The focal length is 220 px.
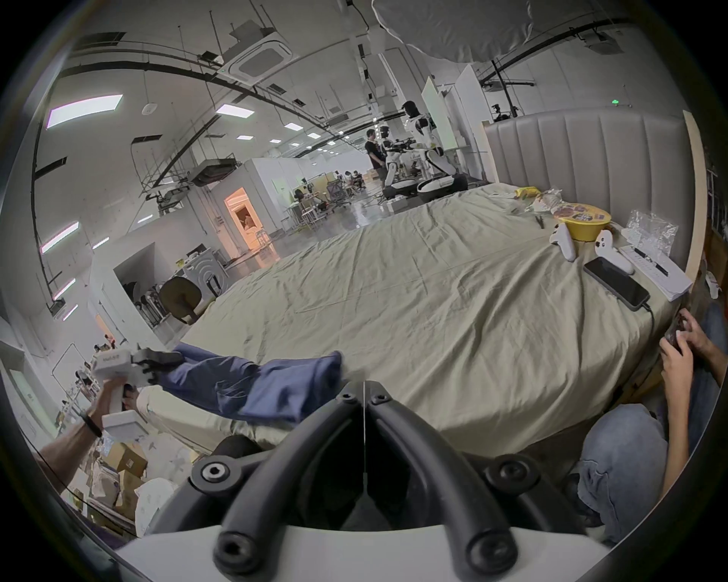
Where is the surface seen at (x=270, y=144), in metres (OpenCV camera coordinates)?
(-3.406, -5.316, 6.123)

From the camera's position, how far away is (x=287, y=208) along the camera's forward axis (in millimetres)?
6899

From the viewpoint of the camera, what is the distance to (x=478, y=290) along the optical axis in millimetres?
402

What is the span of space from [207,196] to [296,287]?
27.735ft

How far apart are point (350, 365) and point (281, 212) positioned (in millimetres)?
7492

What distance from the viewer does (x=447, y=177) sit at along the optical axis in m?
2.57

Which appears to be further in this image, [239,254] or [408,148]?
[239,254]

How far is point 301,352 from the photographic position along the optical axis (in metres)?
0.46

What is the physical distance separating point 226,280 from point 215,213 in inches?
228.60

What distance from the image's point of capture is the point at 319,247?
117.6cm

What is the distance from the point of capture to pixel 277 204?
21.730ft

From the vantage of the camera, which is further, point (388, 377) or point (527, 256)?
point (527, 256)

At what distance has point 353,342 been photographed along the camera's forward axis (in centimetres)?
42.2

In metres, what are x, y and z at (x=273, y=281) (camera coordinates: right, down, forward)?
(-0.440, -0.046, 0.985)

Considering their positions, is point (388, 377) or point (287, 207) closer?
point (388, 377)

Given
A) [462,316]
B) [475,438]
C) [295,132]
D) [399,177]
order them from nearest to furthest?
1. [475,438]
2. [462,316]
3. [399,177]
4. [295,132]

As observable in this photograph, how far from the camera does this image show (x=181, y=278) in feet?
4.62

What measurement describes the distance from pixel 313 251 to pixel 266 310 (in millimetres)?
526

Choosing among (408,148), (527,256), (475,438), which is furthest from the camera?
(408,148)

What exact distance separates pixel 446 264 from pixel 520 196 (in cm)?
57.0

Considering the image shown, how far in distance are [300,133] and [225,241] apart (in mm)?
4798

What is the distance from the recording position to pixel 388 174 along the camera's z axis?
12.401ft

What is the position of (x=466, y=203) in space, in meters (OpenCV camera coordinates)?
(0.479, -0.411, 0.880)
